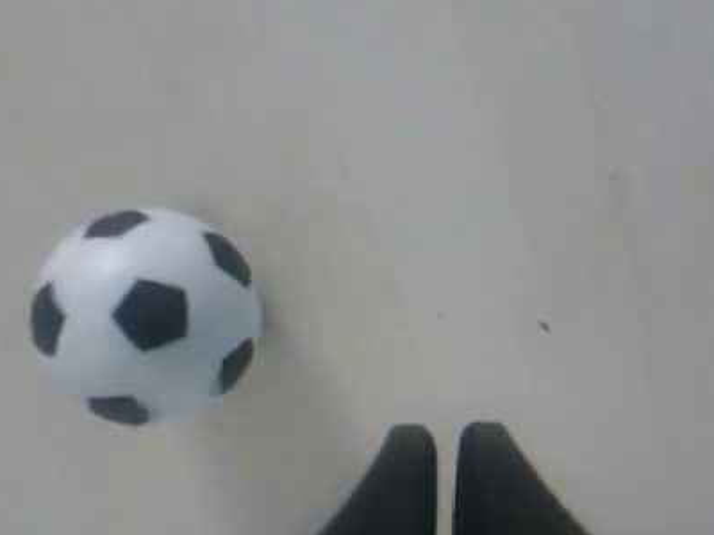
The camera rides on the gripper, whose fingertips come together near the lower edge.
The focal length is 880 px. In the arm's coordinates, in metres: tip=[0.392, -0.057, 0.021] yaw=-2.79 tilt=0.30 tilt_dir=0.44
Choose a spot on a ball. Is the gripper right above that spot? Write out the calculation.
Ball: at (143, 302)
Spot straight below the gripper: (521, 400)
Gap right in the picture: about -0.052 m
Gap up in the picture: about 0.024 m
Picture right, in the arm's axes = (cos(yaw), sin(yaw)) = (cos(-2.79), sin(-2.79)) = (-0.939, -0.344)
Picture up, in the arm's axes = (-sin(yaw), cos(yaw)) = (0.344, -0.939)
Move = gap right * picture right + gap up * picture up = -0.052 * (-0.939, -0.344) + 0.024 * (0.344, -0.939) = (0.057, -0.005) m
Goal = tip + move = (0.392, -0.057) + (0.057, -0.005) = (0.449, -0.062) m
Length of the move = sqrt(0.057^2 + (-0.005)^2) = 0.057 m
Lined up (within 0.02 m)? 0.057 >= 0.02, so no
